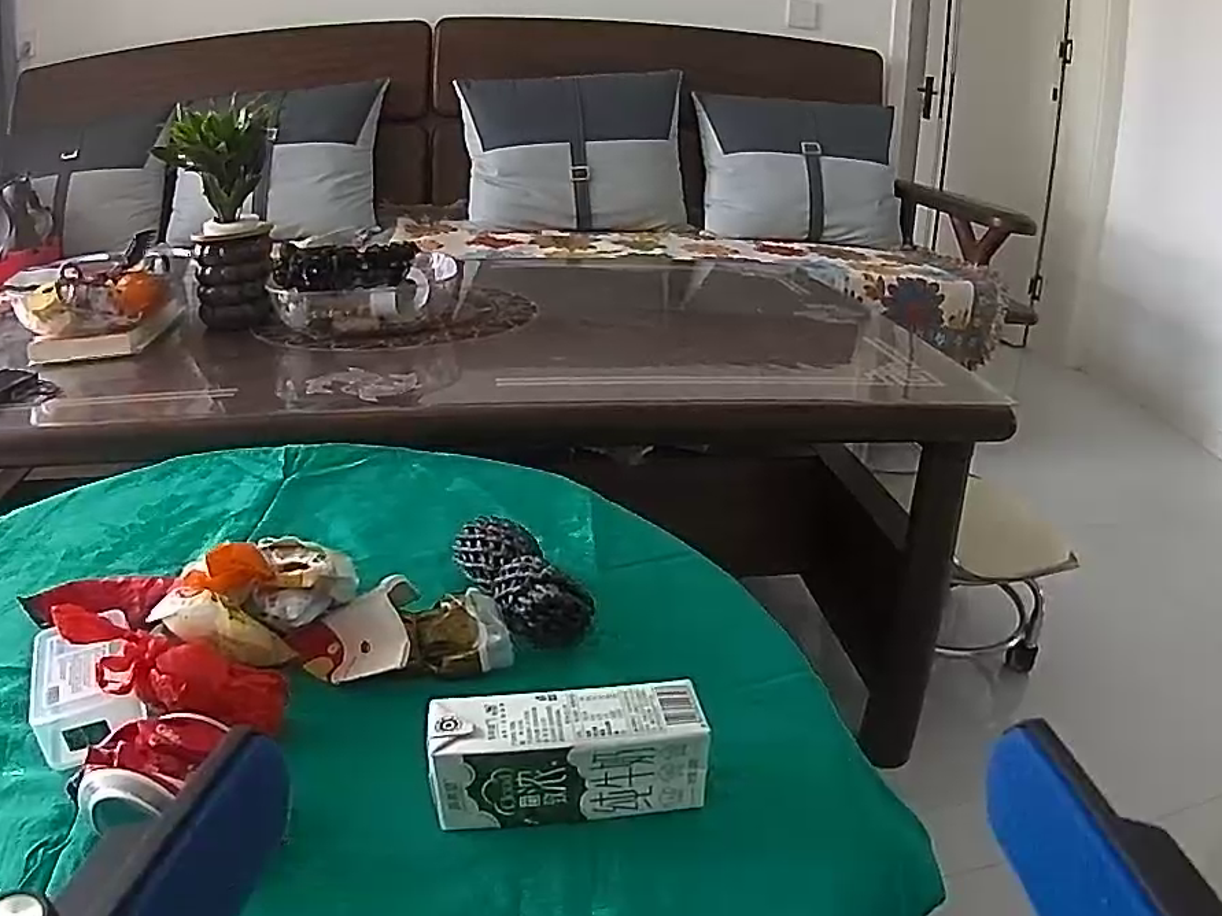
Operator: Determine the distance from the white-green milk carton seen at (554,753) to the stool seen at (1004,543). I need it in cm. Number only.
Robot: 95.2
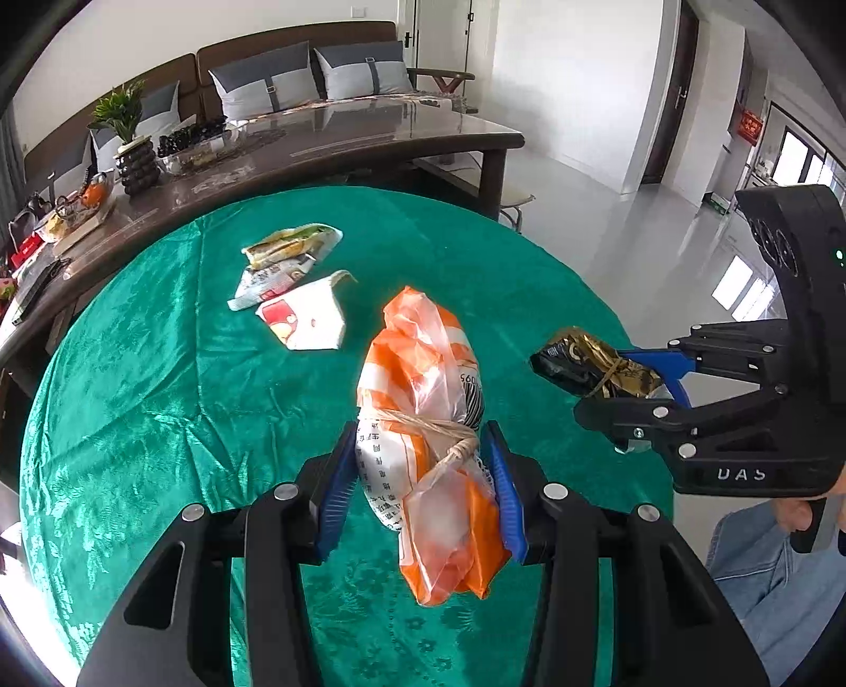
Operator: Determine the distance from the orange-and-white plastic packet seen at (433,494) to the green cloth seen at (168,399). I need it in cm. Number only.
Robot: 22.4
